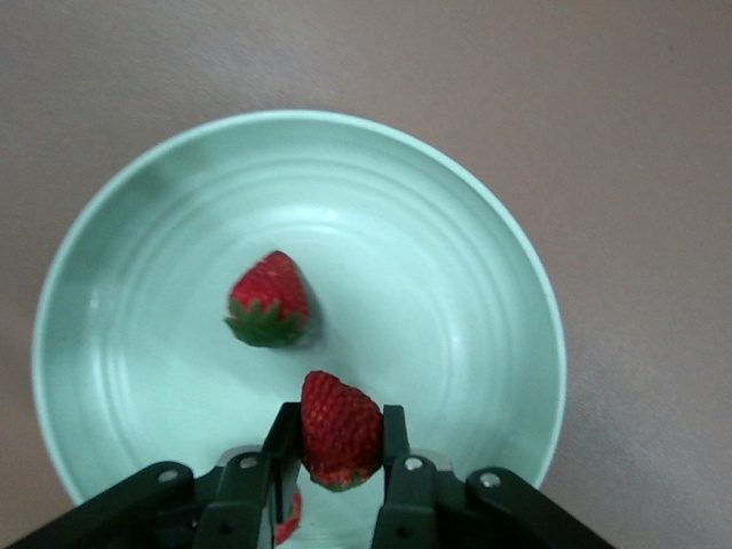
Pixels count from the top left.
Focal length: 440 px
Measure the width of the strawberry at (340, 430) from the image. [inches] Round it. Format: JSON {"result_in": 1}
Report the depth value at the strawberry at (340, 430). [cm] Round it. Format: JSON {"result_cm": 14}
